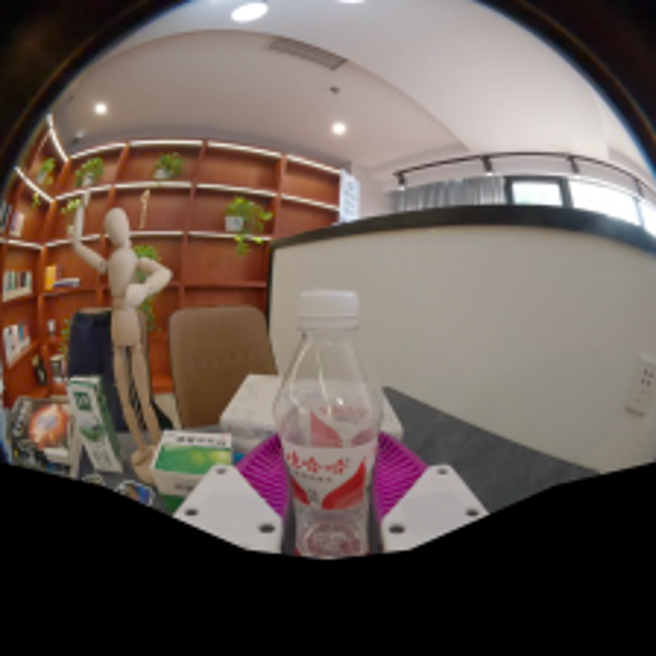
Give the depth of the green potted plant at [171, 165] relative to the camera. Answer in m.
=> Approximately 1.483 metres.
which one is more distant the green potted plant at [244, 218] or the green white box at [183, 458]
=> The green potted plant.
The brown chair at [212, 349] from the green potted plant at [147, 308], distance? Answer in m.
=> Approximately 1.316 metres.
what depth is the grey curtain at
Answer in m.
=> Approximately 1.886 metres.
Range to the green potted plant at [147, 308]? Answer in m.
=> Approximately 1.643 metres.
